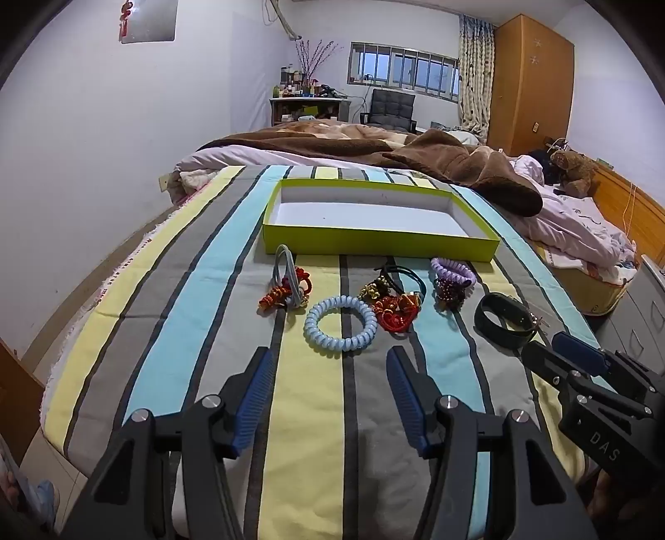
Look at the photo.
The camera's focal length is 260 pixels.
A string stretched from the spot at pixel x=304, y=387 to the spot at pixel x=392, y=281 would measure 124 mm.
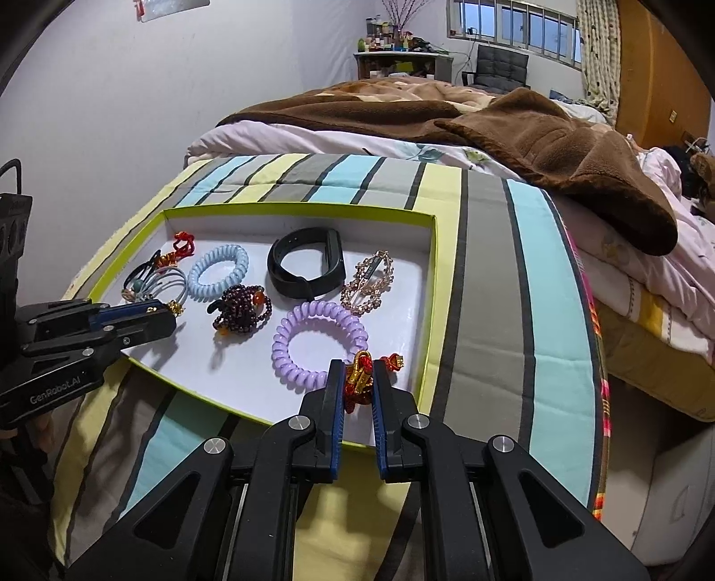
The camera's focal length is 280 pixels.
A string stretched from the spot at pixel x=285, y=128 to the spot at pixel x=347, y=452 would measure 645 mm.
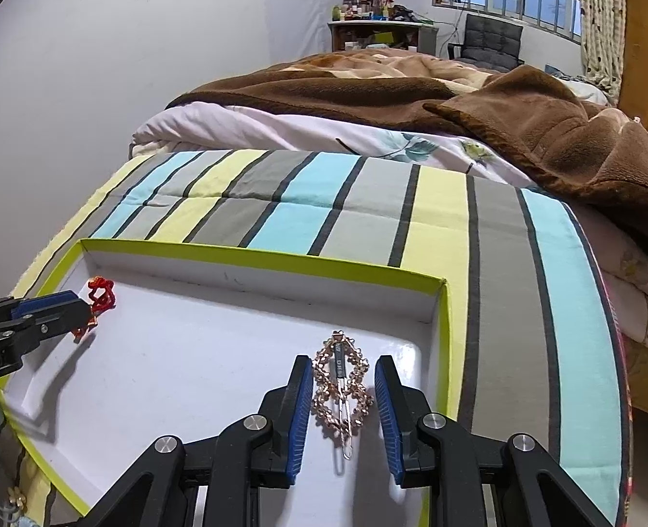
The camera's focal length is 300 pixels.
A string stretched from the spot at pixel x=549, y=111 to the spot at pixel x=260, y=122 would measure 517 mm.
